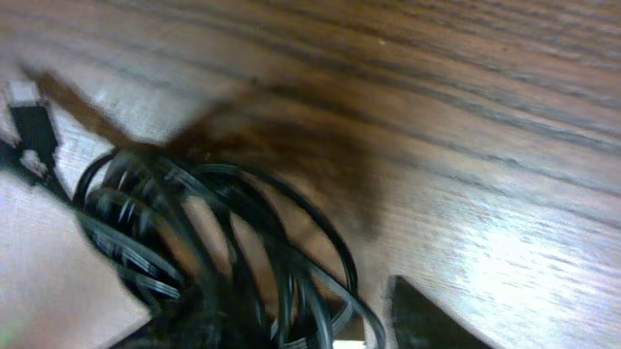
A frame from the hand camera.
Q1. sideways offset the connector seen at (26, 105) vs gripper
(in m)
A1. The lateral shift required before the jaws line up with the connector seen at (26, 105) is 0.100m left.

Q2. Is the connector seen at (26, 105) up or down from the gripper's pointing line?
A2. To aim directly at the connector seen at (26, 105), the end effector must shift, in its own frame, up.

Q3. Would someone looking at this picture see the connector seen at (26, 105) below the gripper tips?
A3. No.

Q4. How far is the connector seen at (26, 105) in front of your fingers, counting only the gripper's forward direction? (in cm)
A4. Ignoring sideways offset, the connector seen at (26, 105) is ahead of the fingertips along the tool axis by 3.8cm.

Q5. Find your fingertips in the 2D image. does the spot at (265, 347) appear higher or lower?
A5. The spot at (265, 347) is lower in the 2D image.

